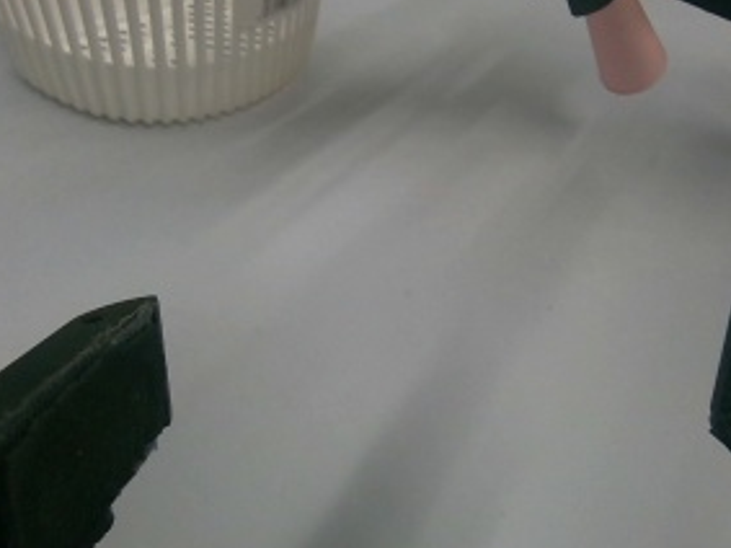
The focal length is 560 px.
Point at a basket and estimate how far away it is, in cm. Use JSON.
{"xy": [153, 40], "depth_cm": 21.4}
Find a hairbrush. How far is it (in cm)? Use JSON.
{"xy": [628, 52], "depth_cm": 25.1}
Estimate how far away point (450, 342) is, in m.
0.211
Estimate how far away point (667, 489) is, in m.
0.190
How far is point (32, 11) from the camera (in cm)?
20.7
